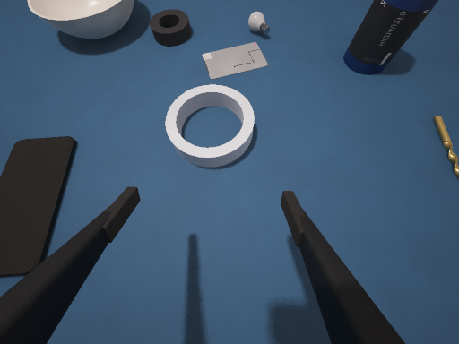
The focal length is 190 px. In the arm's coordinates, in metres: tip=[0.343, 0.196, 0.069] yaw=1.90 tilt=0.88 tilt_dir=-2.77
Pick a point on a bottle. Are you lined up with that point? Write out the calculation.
Bottle: at (385, 33)
Going straight down, the gripper lands at: (221, 219)
Gap right in the image ≈ 0.182 m
Gap up in the image ≈ 0.202 m
Image right, in the arm's axes = (cos(yaw), sin(yaw)) = (cos(1.90), sin(1.90)) = (-0.323, 0.946)
Image up, in the arm's axes = (-sin(yaw), cos(yaw)) = (-0.946, -0.323)
Move = gap right · image right + gap up · image up = 0.182 · (-0.323, 0.946) + 0.202 · (-0.946, -0.323) = (-0.250, 0.107) m
New position = tip + move = (0.343, 0.196) + (-0.250, 0.107) = (0.093, 0.303) m
Distance to move = √((-0.250)² + 0.107²) = 0.272 m
Lined up (within 0.02 m)? 0.272 ≥ 0.02, so no
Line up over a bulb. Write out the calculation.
Bulb: at (258, 23)
Going straight down, the gripper lands at: (221, 219)
Gap right in the image ≈ 0.045 m
Gap up in the image ≈ 0.285 m
Image right, in the arm's axes = (cos(yaw), sin(yaw)) = (cos(1.90), sin(1.90)) = (-0.323, 0.946)
Image up, in the arm's axes = (-sin(yaw), cos(yaw)) = (-0.946, -0.323)
Move = gap right · image right + gap up · image up = 0.045 · (-0.323, 0.946) + 0.285 · (-0.946, -0.323) = (-0.284, -0.049) m
New position = tip + move = (0.343, 0.196) + (-0.284, -0.049) = (0.059, 0.147) m
Distance to move = √((-0.284)² + (-0.049)²) = 0.288 m
Lined up already (within 0.02 m)? 0.288 ≥ 0.02, so no
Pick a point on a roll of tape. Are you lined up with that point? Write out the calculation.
Roll of tape: at (201, 101)
Going straight down, the gripper lands at: (221, 219)
Gap right in the image ≈ -0.030 m
Gap up in the image ≈ 0.142 m
Image right, in the arm's axes = (cos(yaw), sin(yaw)) = (cos(1.90), sin(1.90)) = (-0.323, 0.946)
Image up, in the arm's axes = (-sin(yaw), cos(yaw)) = (-0.946, -0.323)
Move = gap right · image right + gap up · image up = -0.030 · (-0.323, 0.946) + 0.142 · (-0.946, -0.323) = (-0.125, -0.074) m
New position = tip + move = (0.343, 0.196) + (-0.125, -0.074) = (0.218, 0.122) m
Distance to move = √((-0.125)² + (-0.074)²) = 0.145 m
Lined up (within 0.02 m)? 0.145 ≥ 0.02, so no
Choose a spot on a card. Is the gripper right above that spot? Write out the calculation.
Card: at (234, 60)
Going straight down, the gripper lands at: (221, 219)
Gap right in the image ≈ 0.011 m
Gap up in the image ≈ 0.229 m
Image right, in the arm's axes = (cos(yaw), sin(yaw)) = (cos(1.90), sin(1.90)) = (-0.323, 0.946)
Image up, in the arm's axes = (-sin(yaw), cos(yaw)) = (-0.946, -0.323)
Move = gap right · image right + gap up · image up = 0.011 · (-0.323, 0.946) + 0.229 · (-0.946, -0.323) = (-0.220, -0.064) m
New position = tip + move = (0.343, 0.196) + (-0.220, -0.064) = (0.123, 0.132) m
Distance to move = √((-0.220)² + (-0.064)²) = 0.229 m
Lined up (within 0.02 m)? 0.229 ≥ 0.02, so no
